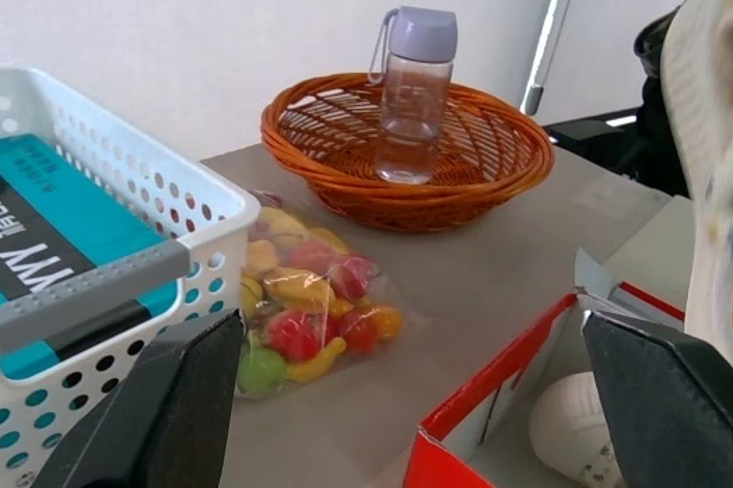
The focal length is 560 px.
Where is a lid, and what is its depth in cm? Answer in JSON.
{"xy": [423, 34], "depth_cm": 41.8}
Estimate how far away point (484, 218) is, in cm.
50.3
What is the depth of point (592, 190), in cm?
56.2
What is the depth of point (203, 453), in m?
0.079
